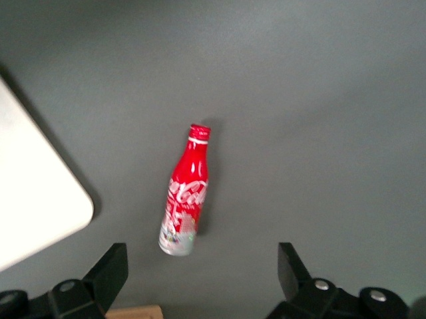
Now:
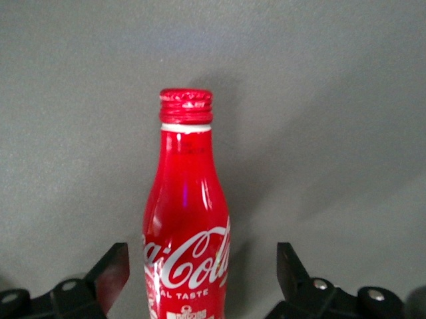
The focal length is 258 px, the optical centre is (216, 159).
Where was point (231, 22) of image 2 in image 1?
[224, 98]
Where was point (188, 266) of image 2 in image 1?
[189, 194]
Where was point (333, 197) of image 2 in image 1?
[257, 182]
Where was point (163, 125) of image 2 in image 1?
[189, 138]
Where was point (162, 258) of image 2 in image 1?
[179, 188]
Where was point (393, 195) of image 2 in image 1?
[285, 187]
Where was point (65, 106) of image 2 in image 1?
[146, 120]
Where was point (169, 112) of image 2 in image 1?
[192, 133]
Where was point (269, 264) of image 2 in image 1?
[222, 209]
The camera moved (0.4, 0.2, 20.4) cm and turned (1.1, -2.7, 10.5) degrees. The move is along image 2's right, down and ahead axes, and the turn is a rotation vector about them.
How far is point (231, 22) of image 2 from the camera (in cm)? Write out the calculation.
Same point in image 1: (224, 98)
Lens distortion: small
With the camera's turn undone = (224, 98) rotated by (-1.1, 2.7, -10.5) degrees = (225, 102)
Disparity in y = 102 - 22 = 80 px
Pixels from centre = 102 - 159 = -57 px
Depth = (focal length · move down - pixels from centre · move ahead) / disparity = (258 · 0.2 - (-57) · 20.4) / 80 = (51.6 - (-1162.8)) / 80 = 1214.4 / 80 = 15.2 cm
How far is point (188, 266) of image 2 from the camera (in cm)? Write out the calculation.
Same point in image 1: (189, 194)
Lens distortion: small
With the camera's turn undone = (189, 194) rotated by (-1.1, 2.7, -10.5) degrees = (208, 202)
Disparity in y = 202 - 266 = -64 px
Pixels from centre = 202 - 159 = 43 px
Depth = (focal length · move down - pixels from centre · move ahead) / disparity = (258 · 0.2 - 43 · 20.4) / (-64) = (51.6 - 877.2) / (-64) = -825.6 / (-64) = 12.9 cm
